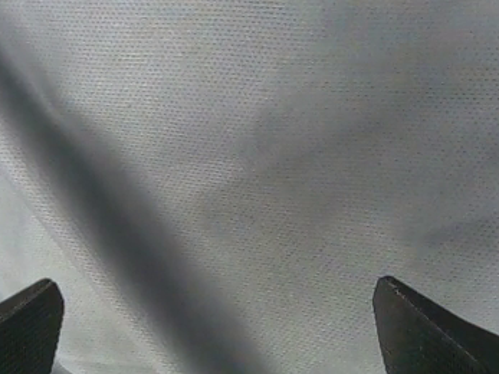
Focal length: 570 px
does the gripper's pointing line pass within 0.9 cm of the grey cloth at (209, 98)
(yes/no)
no
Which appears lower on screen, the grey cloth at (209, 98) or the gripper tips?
the gripper tips
